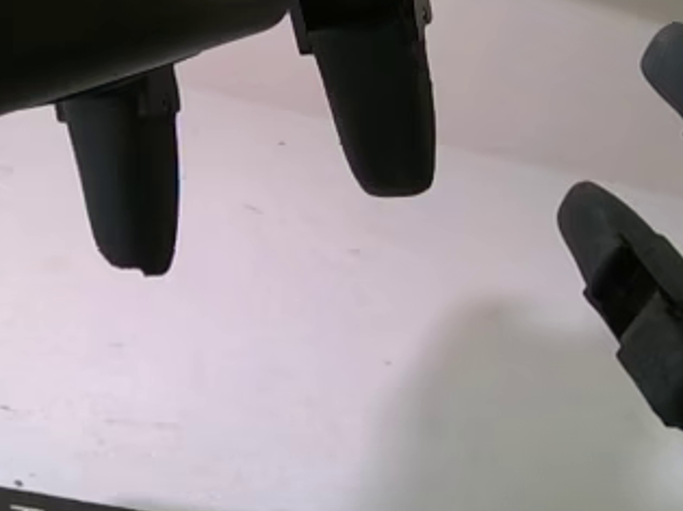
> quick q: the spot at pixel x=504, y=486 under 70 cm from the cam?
Yes
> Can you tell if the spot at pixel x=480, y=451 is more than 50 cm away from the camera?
No
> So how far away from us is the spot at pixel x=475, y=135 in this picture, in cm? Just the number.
61.6
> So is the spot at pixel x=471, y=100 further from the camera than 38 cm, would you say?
Yes
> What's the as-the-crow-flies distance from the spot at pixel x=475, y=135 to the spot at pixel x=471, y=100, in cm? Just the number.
2.8
